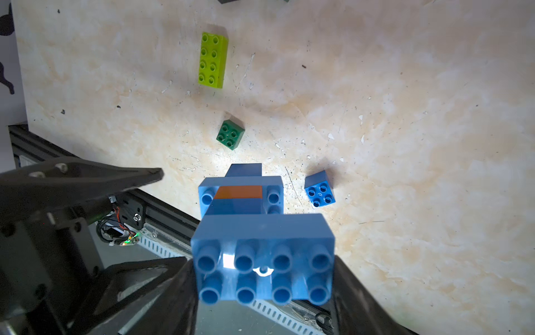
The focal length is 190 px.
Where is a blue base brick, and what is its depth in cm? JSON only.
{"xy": [318, 190], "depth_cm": 25.2}
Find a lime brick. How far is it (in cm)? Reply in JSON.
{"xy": [214, 43], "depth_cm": 25.3}
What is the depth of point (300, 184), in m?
0.30
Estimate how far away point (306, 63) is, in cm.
25.0
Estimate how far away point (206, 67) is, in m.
0.27
